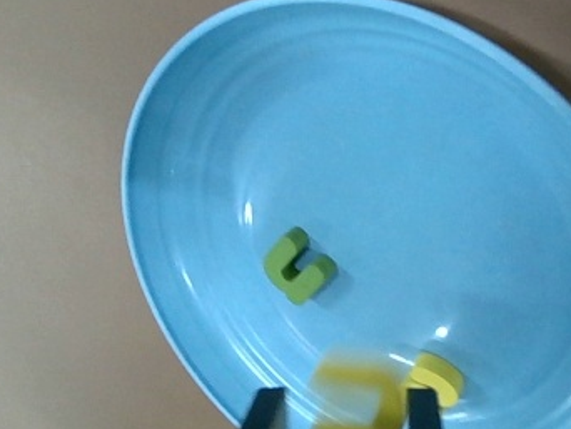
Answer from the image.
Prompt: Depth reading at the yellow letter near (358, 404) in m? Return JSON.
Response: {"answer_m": 0.248}

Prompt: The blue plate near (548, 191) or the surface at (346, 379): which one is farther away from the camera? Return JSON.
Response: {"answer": "surface at (346, 379)"}

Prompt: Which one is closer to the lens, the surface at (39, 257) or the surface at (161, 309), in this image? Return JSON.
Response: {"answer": "surface at (161, 309)"}

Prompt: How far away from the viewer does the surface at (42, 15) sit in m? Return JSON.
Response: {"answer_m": 0.268}

